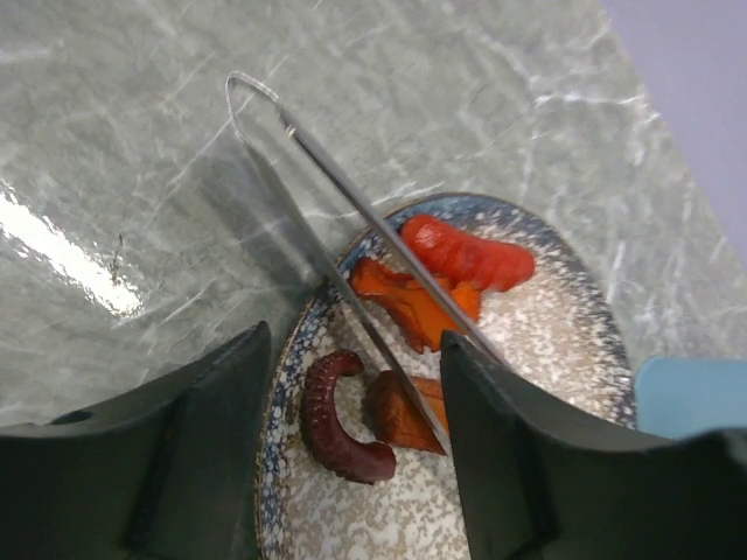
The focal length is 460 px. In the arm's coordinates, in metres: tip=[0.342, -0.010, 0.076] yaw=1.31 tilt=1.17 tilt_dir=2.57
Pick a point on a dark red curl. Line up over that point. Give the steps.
Dark red curl: pixel (333, 421)
Where the gripper would land: (297, 342)
Gap right in the image ≈ 0.016 m
Gap up in the image ≈ -0.030 m
Image right, in the arm's axes = (cos(yaw), sin(yaw)) = (cos(1.31), sin(1.31)) = (0.258, 0.966)
Image up, in the arm's axes = (-sin(yaw), cos(yaw)) = (-0.966, 0.258)
Move = gap right × image right + gap up × image up = 0.016 × (0.258, 0.966) + (-0.030) × (-0.966, 0.258) = (0.033, 0.008) m
New position = tip + move = (0.342, -0.010) + (0.033, 0.008) = (0.375, -0.002) m
Distance to move = √(0.033² + 0.008²) = 0.034 m
Already lined up (within 0.02 m)? 0.034 ≥ 0.02, so no
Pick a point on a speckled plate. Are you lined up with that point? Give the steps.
Speckled plate: pixel (547, 338)
Where the gripper would land: (297, 342)
Gap right in the image ≈ 0.183 m
Gap up in the image ≈ 0.012 m
Image right, in the arm's axes = (cos(yaw), sin(yaw)) = (cos(1.31), sin(1.31)) = (0.258, 0.966)
Image up, in the arm's axes = (-sin(yaw), cos(yaw)) = (-0.966, 0.258)
Move = gap right × image right + gap up × image up = 0.183 × (0.258, 0.966) + 0.012 × (-0.966, 0.258) = (0.036, 0.180) m
New position = tip + move = (0.342, -0.010) + (0.036, 0.180) = (0.378, 0.170) m
Distance to move = √(0.036² + 0.180²) = 0.184 m
Lined up (within 0.02 m)? 0.184 ≥ 0.02, so no
